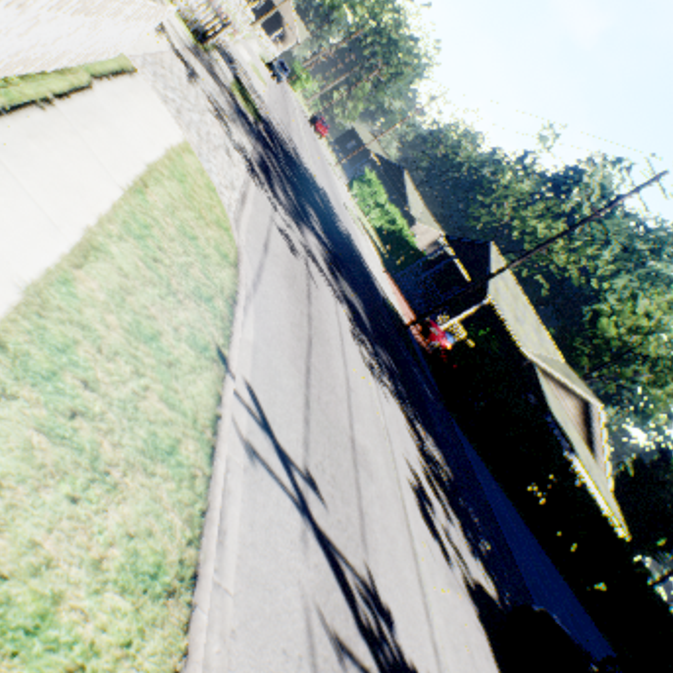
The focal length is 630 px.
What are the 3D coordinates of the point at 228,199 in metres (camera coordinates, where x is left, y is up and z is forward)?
(1.93, 2.48, 10.81)

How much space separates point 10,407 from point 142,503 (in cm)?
106

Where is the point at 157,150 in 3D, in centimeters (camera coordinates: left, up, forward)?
(245, 257, 814)

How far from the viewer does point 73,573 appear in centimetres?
313

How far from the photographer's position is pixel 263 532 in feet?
18.1

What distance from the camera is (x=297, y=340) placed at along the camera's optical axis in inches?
392

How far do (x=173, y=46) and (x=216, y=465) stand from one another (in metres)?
13.0

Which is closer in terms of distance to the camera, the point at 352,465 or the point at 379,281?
the point at 352,465

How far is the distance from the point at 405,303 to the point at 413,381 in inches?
772

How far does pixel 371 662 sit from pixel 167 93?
9377mm

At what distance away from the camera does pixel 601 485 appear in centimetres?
4089

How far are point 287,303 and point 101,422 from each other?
6831 millimetres

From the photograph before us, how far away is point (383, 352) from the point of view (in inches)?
714

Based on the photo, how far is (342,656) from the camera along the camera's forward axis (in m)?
5.69

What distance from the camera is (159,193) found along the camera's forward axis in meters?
7.26

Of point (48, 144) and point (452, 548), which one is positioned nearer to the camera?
point (48, 144)

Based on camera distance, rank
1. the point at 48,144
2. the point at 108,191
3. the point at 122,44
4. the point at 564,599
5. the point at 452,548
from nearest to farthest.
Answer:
1. the point at 48,144
2. the point at 108,191
3. the point at 122,44
4. the point at 452,548
5. the point at 564,599

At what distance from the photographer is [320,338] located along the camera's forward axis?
11513mm

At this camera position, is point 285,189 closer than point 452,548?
No

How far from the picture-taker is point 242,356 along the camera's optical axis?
7.31 meters

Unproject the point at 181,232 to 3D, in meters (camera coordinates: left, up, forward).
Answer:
(1.85, 1.26, 7.23)

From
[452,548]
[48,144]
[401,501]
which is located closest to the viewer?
[48,144]

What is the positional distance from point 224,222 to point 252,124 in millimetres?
11826
